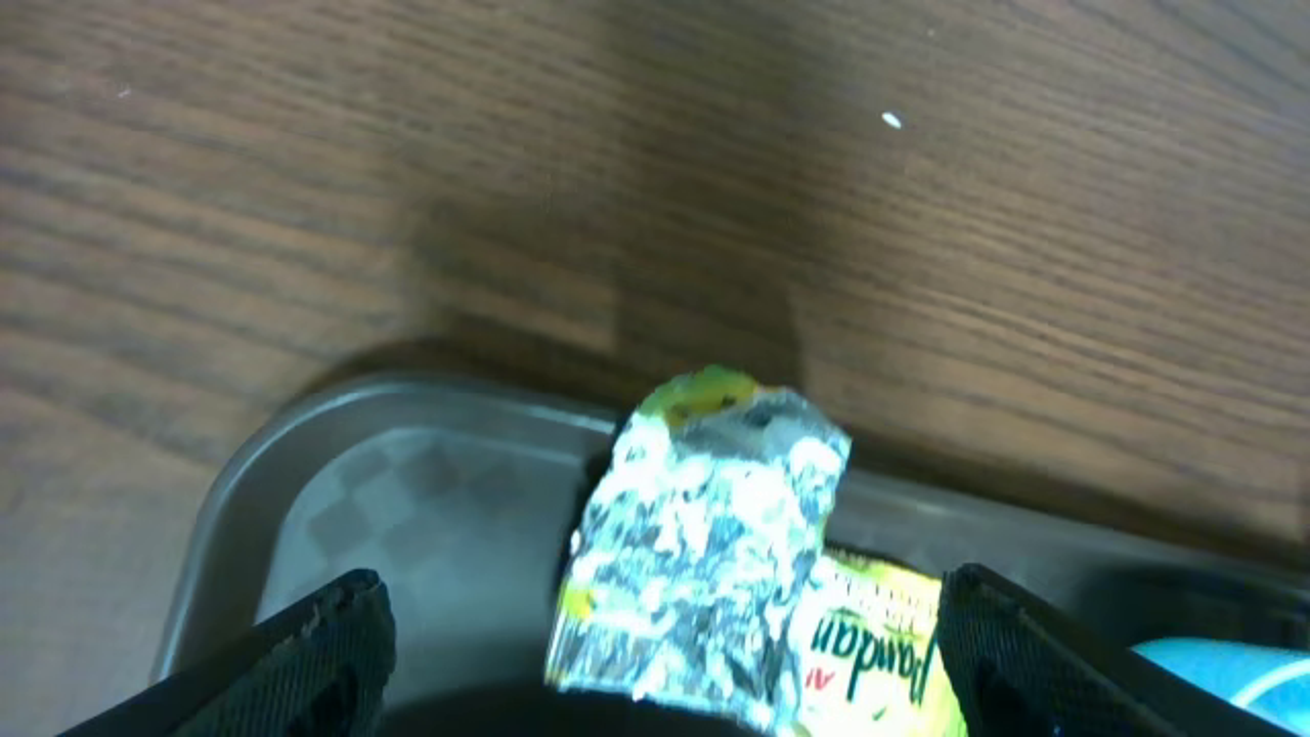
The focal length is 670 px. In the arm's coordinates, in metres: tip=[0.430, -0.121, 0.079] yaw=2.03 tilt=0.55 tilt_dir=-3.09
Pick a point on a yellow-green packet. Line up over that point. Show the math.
Yellow-green packet: at (862, 635)
Where the gripper would land: (592, 525)
Gap right in the picture ≈ 0.076 m
Gap up in the picture ≈ -0.034 m
Picture right, in the arm's axes = (cos(yaw), sin(yaw)) = (cos(2.03), sin(2.03)) = (-0.443, 0.896)
Picture up, in the arm's axes = (-sin(yaw), cos(yaw)) = (-0.896, -0.443)
Move = gap right * picture right + gap up * picture up = 0.076 * (-0.443, 0.896) + (-0.034) * (-0.896, -0.443) = (-0.003, 0.083) m
New position = tip + move = (0.430, -0.121) + (-0.003, 0.083) = (0.427, -0.038) m
Distance to move = sqrt((-0.003)^2 + 0.083^2) = 0.083 m
Lined up to begin with (within 0.02 m)? 0.083 >= 0.02, so no
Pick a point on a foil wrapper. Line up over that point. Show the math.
Foil wrapper: at (699, 539)
Where the gripper would land: (592, 525)
Gap right in the picture ≈ 0.023 m
Gap up in the picture ≈ -0.003 m
Picture right, in the arm's axes = (cos(yaw), sin(yaw)) = (cos(2.03), sin(2.03)) = (-0.443, 0.896)
Picture up, in the arm's axes = (-sin(yaw), cos(yaw)) = (-0.896, -0.443)
Move = gap right * picture right + gap up * picture up = 0.023 * (-0.443, 0.896) + (-0.003) * (-0.896, -0.443) = (-0.008, 0.022) m
New position = tip + move = (0.430, -0.121) + (-0.008, 0.022) = (0.422, -0.099) m
Distance to move = sqrt((-0.008)^2 + 0.022^2) = 0.023 m
Lined up to begin with (within 0.02 m)? 0.023 >= 0.02, so no
